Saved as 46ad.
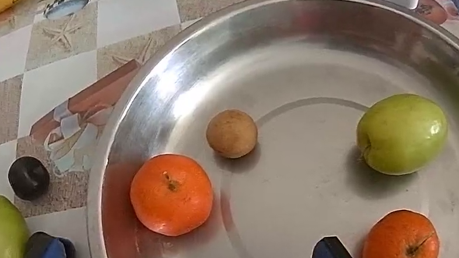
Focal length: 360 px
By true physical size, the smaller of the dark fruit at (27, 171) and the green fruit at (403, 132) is the dark fruit.
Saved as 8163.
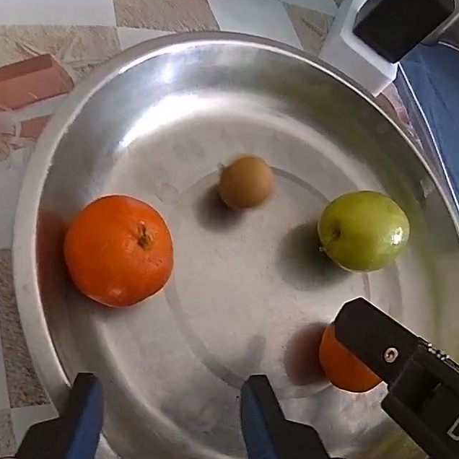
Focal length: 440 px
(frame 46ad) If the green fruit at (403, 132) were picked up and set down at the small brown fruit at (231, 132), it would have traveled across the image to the left.
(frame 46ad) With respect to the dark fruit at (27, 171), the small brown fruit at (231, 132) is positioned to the right in the frame.
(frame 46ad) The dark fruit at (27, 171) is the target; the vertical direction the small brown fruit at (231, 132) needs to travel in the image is down.
